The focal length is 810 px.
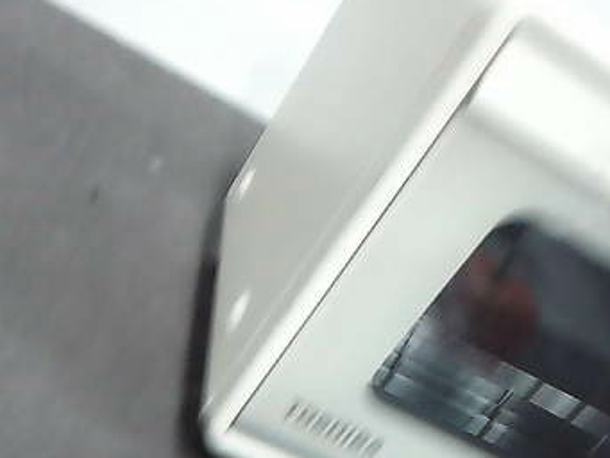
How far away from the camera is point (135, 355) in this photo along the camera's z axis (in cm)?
35.4

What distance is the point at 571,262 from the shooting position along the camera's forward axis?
26.7 cm

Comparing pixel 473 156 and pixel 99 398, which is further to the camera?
pixel 99 398

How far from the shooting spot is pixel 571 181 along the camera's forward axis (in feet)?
0.827

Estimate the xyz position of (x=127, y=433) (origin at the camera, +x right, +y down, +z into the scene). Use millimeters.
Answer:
(-70, 80, 311)

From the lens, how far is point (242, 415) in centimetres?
29.2

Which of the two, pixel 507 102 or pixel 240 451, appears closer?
pixel 507 102

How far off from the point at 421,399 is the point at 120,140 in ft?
1.022

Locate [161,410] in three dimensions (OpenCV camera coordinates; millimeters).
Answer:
(-60, 76, 334)

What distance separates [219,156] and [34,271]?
25.3cm

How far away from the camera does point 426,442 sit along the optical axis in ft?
0.992

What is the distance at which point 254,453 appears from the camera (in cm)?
29.7

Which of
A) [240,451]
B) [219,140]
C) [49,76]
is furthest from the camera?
[219,140]

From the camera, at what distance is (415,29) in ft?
0.979

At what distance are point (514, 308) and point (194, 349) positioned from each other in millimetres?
166

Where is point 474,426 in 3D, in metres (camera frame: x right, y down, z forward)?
(0.063, 0.074, 0.300)

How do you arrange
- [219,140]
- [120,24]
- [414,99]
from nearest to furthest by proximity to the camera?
[414,99]
[219,140]
[120,24]

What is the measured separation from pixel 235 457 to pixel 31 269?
5.34 inches

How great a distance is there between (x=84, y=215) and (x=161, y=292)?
6.2cm

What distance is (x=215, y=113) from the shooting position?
0.669m

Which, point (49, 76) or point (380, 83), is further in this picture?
point (49, 76)

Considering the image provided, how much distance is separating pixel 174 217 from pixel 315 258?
0.731 ft

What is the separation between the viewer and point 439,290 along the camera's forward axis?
271mm
